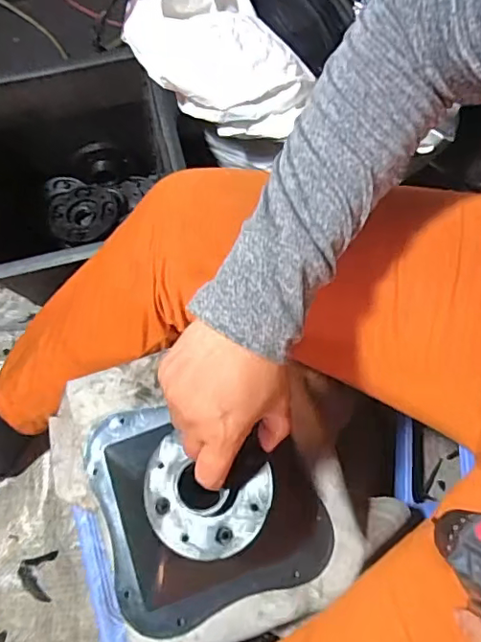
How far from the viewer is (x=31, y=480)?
2.360 feet

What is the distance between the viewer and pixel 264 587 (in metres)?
0.47

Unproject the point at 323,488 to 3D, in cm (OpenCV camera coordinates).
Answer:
(7.3, 14.6, 48.6)

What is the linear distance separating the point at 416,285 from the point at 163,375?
0.677 feet

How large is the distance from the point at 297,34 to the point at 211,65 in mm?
114

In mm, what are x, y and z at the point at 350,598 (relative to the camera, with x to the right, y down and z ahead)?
(78, 196, 398)

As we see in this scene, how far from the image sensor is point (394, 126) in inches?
12.92

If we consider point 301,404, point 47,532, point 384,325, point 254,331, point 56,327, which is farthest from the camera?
point 47,532

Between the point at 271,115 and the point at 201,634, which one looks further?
the point at 271,115

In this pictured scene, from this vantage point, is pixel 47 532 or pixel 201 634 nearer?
pixel 201 634

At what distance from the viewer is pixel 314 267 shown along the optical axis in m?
0.34

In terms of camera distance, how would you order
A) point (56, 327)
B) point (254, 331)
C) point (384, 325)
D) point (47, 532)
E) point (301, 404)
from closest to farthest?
point (254, 331) → point (384, 325) → point (301, 404) → point (56, 327) → point (47, 532)

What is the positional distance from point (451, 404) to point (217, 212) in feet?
0.81

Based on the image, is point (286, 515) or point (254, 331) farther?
point (286, 515)

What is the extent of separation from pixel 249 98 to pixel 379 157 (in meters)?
0.29

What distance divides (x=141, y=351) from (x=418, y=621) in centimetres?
31.0

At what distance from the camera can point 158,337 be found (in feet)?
1.67

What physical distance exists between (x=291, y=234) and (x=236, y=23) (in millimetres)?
366

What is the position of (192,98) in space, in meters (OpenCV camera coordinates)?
(-0.053, -0.248, 0.586)

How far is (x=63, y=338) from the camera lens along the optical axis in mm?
550

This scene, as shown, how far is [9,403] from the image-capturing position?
62.1 centimetres

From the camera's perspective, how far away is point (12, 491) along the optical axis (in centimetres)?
72.1

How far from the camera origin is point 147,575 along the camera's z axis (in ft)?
1.52
